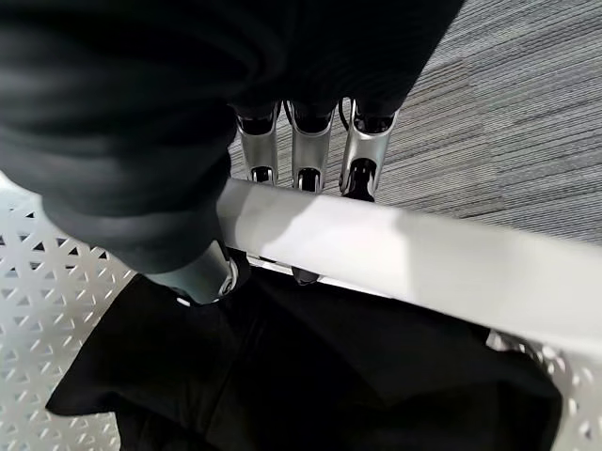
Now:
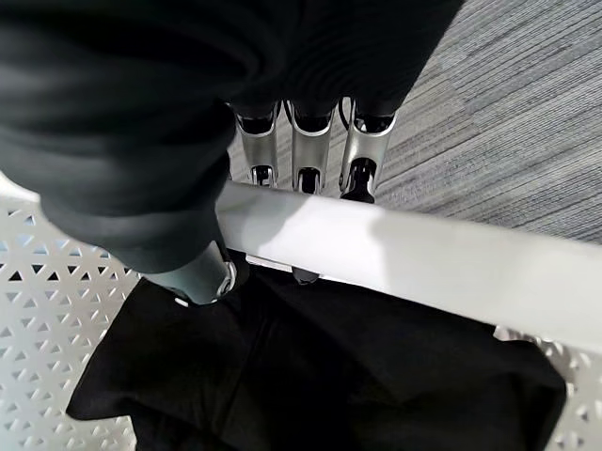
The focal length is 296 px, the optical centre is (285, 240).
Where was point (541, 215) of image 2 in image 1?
hidden
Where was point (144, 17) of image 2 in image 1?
on the gripper
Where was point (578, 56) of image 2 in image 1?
out of view
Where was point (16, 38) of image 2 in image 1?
on the gripper
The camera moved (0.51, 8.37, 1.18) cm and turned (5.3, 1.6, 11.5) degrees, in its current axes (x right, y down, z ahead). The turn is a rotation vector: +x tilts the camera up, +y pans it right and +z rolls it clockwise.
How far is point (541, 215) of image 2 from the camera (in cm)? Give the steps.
In image 1: hidden, so can't triangulate
Depth: about 44.7 cm
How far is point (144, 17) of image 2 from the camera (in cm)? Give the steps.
In image 1: it moves with the camera, so can't triangulate
Depth: about 3.7 cm
